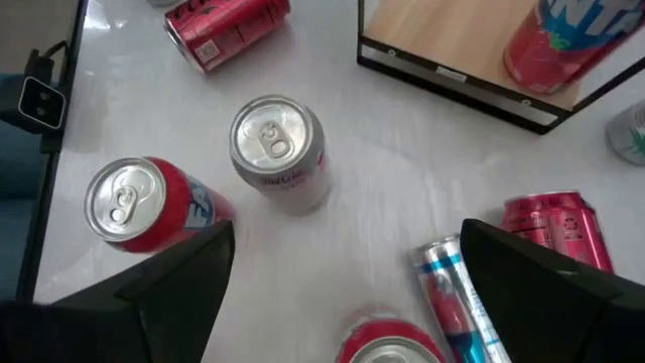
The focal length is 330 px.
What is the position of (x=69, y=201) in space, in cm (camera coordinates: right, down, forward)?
(-27.0, 2.1, 34.6)

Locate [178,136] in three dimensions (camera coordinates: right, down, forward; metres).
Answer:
(-0.156, -0.049, 0.355)

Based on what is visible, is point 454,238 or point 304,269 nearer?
point 454,238

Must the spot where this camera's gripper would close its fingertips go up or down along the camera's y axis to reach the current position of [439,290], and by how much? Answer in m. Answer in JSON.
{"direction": "down", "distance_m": 0.066}

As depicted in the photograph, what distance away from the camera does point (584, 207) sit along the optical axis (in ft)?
0.790

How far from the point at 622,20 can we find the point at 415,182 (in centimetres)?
18.1

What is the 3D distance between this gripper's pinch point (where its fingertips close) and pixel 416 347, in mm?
105

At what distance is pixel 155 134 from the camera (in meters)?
0.358

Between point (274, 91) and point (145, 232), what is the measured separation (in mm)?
216

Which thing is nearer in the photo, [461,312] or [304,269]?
[461,312]

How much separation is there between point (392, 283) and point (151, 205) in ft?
0.685

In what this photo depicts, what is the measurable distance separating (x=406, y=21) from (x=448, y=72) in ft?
0.210

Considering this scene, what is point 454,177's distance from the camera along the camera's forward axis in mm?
317

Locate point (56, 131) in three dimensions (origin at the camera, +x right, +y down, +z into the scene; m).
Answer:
(-0.288, -0.054, 0.351)

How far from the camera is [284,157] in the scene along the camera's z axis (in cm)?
20.6

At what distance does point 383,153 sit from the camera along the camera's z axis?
1.082 ft

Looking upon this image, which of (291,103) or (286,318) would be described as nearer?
(291,103)

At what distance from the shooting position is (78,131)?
0.368 m

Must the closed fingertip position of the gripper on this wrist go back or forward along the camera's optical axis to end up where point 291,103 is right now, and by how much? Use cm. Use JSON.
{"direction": "forward", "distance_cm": 11.0}

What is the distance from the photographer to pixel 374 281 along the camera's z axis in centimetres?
29.8

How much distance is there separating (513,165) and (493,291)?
0.857 feet

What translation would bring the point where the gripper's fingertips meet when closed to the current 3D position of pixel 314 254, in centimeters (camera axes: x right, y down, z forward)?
(-1.7, 5.1, 20.0)

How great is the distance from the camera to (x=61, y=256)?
33.1 centimetres

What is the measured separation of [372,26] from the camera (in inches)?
12.40

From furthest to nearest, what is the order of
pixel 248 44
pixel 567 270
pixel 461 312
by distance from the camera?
1. pixel 248 44
2. pixel 461 312
3. pixel 567 270

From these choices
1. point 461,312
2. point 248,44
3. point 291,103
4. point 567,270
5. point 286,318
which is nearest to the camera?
point 567,270

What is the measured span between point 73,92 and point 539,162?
0.517m
